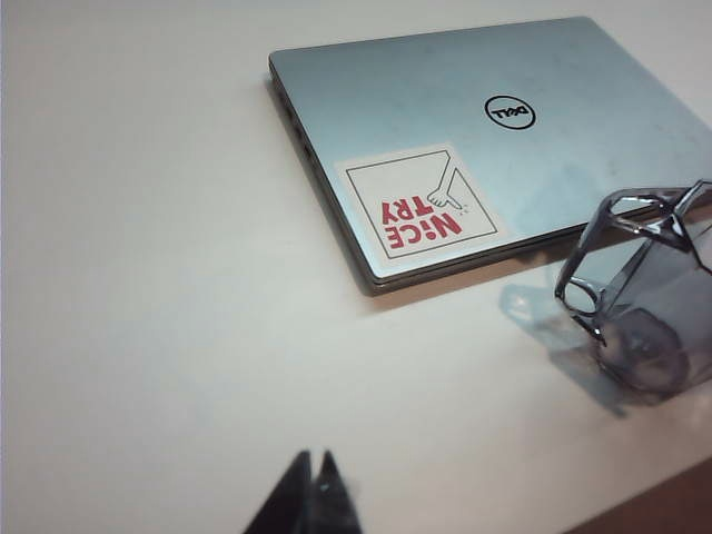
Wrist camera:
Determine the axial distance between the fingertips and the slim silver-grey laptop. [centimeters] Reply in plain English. Around 29.5 centimetres forward.
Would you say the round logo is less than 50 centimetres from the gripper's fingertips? Yes
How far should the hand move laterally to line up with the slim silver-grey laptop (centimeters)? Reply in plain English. About 7.7 centimetres right, I think.
